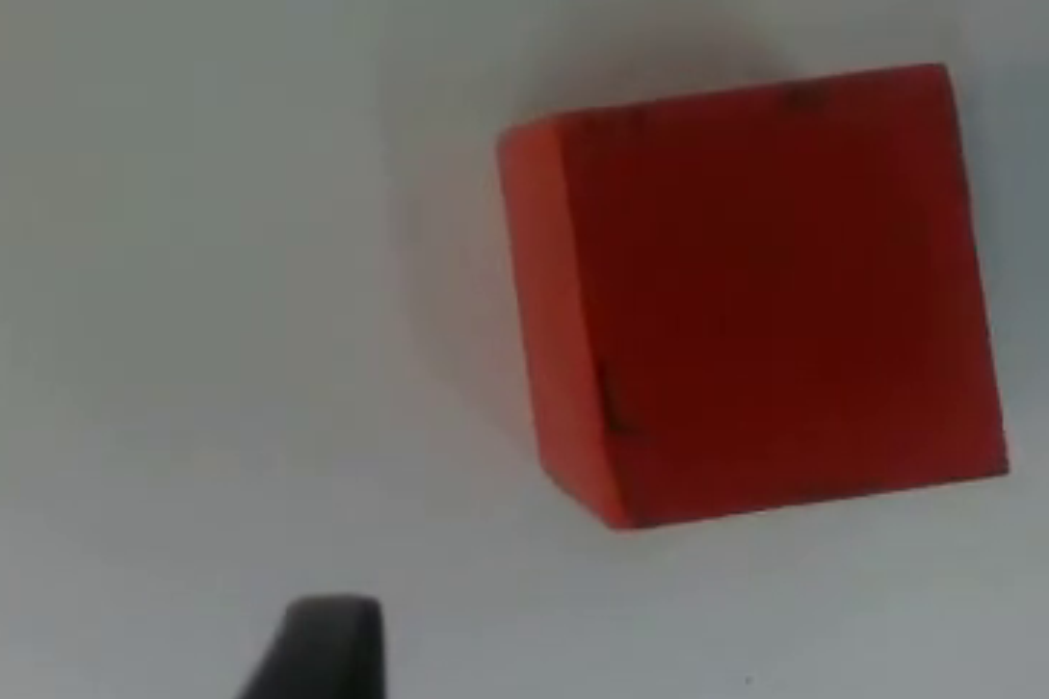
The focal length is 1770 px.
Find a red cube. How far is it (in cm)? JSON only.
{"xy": [755, 322], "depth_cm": 20.7}
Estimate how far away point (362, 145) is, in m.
0.253
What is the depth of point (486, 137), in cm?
25.5
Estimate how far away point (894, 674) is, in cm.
25.9
